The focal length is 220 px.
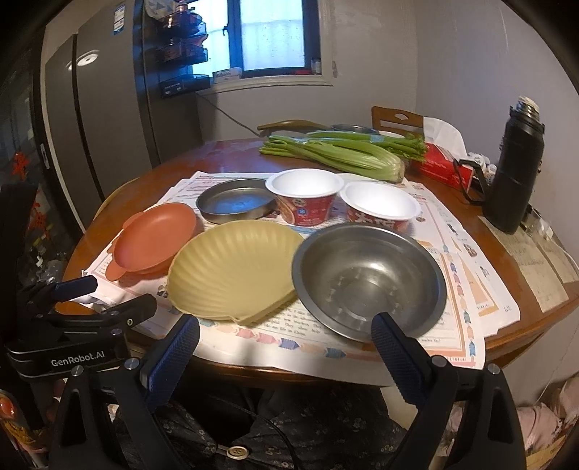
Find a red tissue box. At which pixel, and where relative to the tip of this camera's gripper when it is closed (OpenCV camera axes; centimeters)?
[443,166], offset (38.9, -25.1, 29.4)

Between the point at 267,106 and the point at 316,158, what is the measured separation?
107.9 centimetres

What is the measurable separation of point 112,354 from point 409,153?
58.1 centimetres

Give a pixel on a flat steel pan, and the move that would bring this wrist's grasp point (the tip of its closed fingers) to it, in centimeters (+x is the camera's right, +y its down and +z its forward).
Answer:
(235, 201), offset (-9.0, -12.6, 24.2)

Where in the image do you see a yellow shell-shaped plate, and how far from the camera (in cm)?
[235, 267], 24.6 cm

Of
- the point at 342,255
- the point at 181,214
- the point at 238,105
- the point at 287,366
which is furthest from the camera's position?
the point at 238,105

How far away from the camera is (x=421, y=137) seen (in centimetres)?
39.0

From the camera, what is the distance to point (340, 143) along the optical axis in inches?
18.78

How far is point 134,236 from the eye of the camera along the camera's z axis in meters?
0.289

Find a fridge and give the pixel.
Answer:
(90, 119)

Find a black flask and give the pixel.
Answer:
[513,169]

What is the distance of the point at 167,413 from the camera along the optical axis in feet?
0.656

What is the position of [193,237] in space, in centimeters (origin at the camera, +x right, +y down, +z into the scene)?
(-11.9, -1.9, 26.2)

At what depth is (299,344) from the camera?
7.04 inches

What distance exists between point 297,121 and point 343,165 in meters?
1.035

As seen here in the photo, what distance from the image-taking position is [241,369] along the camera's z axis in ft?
0.534

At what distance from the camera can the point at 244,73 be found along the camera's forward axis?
3.737 ft

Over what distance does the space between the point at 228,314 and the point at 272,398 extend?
219 mm

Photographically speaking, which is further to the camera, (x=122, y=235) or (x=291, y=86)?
(x=291, y=86)

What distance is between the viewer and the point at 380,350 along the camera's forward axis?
0.309 feet

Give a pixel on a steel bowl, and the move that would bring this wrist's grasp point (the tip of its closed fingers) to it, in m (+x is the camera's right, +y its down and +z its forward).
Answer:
(368, 278), offset (0.087, -0.008, 0.100)

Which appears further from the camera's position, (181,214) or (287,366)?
(181,214)

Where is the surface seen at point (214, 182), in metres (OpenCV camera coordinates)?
(-0.159, -0.154, 0.451)
